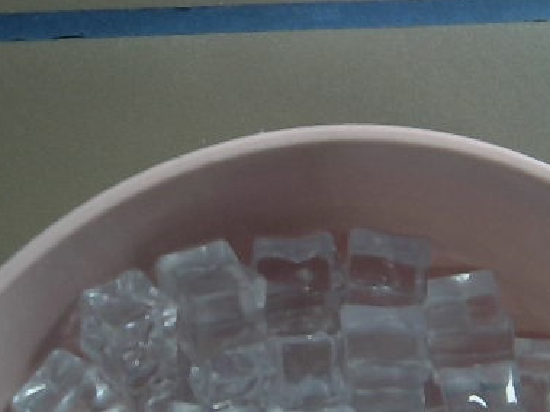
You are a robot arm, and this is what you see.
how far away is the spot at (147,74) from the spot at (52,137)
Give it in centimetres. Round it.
4 centimetres
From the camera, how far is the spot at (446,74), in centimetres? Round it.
25 centimetres
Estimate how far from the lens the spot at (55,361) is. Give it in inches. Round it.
7 inches
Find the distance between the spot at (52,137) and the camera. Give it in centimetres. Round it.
23 centimetres
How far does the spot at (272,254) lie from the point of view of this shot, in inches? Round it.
7 inches
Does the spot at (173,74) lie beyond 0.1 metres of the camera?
yes
